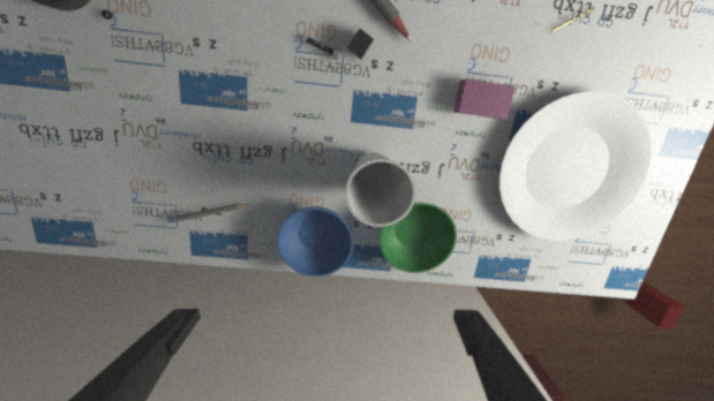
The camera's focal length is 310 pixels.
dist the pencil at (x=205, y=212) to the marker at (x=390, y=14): 14 inches.
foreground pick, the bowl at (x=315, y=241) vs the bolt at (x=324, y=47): The bolt.
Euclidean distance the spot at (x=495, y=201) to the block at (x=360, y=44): 11 inches.
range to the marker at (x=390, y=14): 15 inches.
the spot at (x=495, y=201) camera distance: 18 inches.
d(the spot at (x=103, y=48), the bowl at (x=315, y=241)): 14 inches.
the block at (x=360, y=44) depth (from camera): 15 inches.
